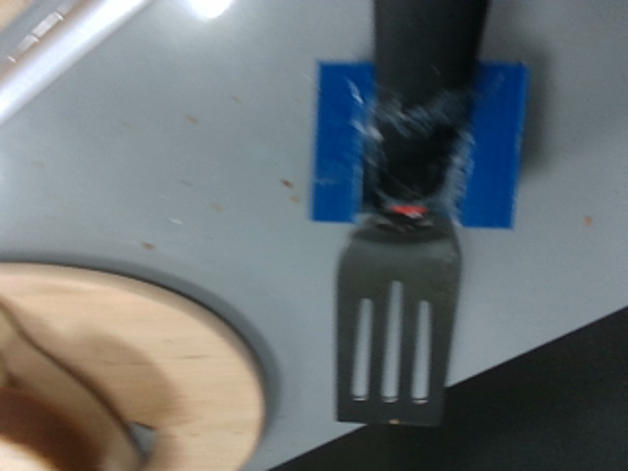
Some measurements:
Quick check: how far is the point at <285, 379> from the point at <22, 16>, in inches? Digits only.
6.1
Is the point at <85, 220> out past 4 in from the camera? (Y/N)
Y.
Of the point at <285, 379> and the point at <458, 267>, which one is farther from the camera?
point at <285, 379>
